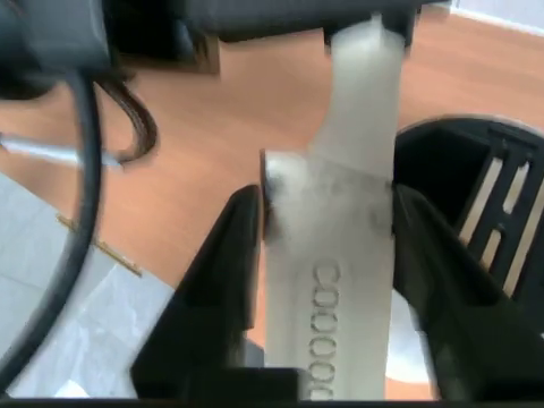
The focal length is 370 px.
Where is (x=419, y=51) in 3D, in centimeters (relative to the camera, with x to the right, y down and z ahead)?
(22.0, -22.7, 53.3)

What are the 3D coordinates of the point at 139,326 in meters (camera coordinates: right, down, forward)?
(-0.420, 0.395, 1.219)

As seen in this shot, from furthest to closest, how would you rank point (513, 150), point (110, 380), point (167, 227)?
point (110, 380)
point (167, 227)
point (513, 150)

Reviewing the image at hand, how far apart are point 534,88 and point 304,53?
328 millimetres

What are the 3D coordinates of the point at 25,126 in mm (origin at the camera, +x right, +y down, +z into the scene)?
(-389, -123, 614)

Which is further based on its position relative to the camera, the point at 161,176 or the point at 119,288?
the point at 119,288

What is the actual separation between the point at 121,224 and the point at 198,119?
0.183 m

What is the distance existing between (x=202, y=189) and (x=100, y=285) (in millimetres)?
1035

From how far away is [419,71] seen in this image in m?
0.511

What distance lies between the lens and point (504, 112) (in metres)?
0.445

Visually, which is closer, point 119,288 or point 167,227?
point 167,227

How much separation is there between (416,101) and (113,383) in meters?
1.170

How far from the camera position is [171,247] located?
0.436m

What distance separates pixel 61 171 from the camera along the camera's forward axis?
53.7 centimetres

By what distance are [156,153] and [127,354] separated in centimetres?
90.2

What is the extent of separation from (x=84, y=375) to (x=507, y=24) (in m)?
1.393

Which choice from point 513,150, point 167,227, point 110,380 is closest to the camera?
point 513,150

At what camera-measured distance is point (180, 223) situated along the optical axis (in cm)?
45.2

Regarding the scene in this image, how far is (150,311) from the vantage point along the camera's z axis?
4.047 feet

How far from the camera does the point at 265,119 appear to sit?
51.7cm

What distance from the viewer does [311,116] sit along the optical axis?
50.4 centimetres

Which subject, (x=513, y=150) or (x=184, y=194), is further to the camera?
(x=184, y=194)

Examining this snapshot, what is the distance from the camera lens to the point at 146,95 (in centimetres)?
59.1
